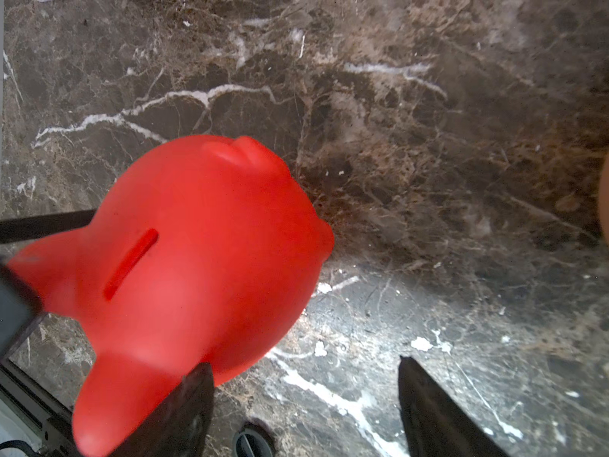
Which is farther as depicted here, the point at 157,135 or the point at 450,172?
the point at 157,135

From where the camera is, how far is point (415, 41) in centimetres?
13.9

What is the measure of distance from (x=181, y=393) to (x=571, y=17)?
0.211 meters

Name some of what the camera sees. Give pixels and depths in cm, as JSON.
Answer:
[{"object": "red pig", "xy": [199, 244], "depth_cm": 8.4}]

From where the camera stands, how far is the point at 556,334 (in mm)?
124

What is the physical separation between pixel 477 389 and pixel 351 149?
0.469 ft

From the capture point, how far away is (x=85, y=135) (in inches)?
10.00

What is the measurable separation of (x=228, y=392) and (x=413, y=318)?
0.154 metres

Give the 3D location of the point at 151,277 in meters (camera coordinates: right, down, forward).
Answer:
(-0.050, 0.015, 0.084)

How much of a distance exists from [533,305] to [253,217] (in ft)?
0.468

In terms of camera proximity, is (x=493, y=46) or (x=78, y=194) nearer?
(x=493, y=46)

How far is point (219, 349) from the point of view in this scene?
0.299 ft

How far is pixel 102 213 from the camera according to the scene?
9.5cm

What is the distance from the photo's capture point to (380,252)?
153 millimetres

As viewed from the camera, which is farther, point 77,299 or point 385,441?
point 385,441

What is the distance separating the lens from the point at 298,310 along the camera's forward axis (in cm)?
11.2

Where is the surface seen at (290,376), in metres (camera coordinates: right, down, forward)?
(-0.009, 0.097, 0.182)

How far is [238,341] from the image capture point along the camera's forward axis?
0.093 m
